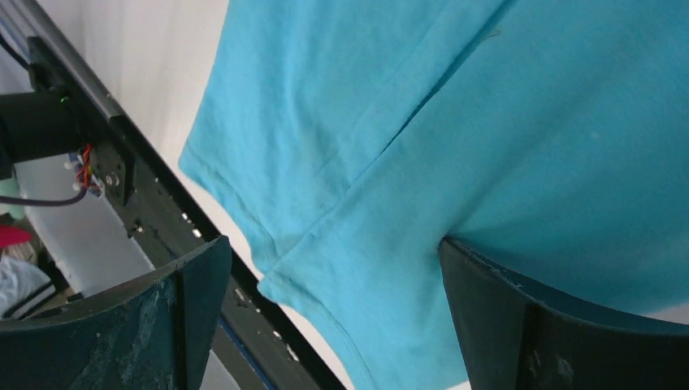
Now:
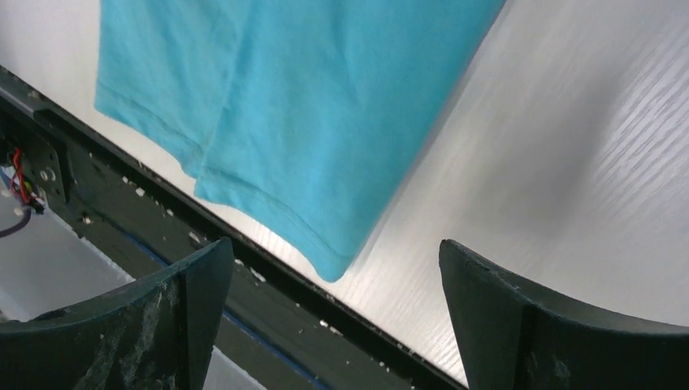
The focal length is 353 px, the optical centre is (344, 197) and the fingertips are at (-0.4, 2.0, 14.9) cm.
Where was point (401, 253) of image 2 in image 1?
out of view
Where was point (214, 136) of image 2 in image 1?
[294, 252]
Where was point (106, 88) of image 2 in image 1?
[193, 154]
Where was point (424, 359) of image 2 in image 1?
out of view
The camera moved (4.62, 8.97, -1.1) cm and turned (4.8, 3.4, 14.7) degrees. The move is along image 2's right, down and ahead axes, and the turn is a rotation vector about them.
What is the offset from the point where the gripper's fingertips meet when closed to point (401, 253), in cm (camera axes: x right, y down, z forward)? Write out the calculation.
Match in image 1: out of view, so can't triangulate
Depth ≈ 18.7 cm
Right of the camera = (x - centre x) · depth / focal length = (401 - 344) · 18.7 / 353 = 3.0 cm
Down from the camera = (y - centre y) · depth / focal length = (253 - 197) · 18.7 / 353 = 3.0 cm
Offset = (right, down, depth) - fingertips = (3.0, 3.0, 18.7) - (-0.4, 2.0, 14.9) = (3.4, 1.0, 3.8) cm
Between the fingers? no
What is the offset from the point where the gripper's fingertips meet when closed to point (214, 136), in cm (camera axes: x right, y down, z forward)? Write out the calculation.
Match in image 1: (294, 252)
Lens distortion: small
Corrected for the turn = (294, 252) rotated by (-4.8, -3.4, -14.7) degrees = (291, 297)
Parallax in y = 297 - 136 = 161 px
Pixels from centre = 297 - 197 = 100 px
Depth = (focal length · move down - pixels from centre · move ahead) / parallax = (353 · 8.97 - 100 · (-1.1)) / 161 = (3166.41 - (-110)) / 161 = 3276.41 / 161 = 20.4 cm
Right of the camera = (x - centre x) · depth / focal length = (214 - 344) · 20.4 / 353 = -7.5 cm
Down from the camera = (y - centre y) · depth / focal length = (136 - 197) · 20.4 / 353 = -3.5 cm
Offset = (right, down, depth) - fingertips = (-7.5, -3.5, 20.4) - (-0.4, 2.0, 14.9) = (-7.1, -5.5, 5.5) cm
Between the fingers? no
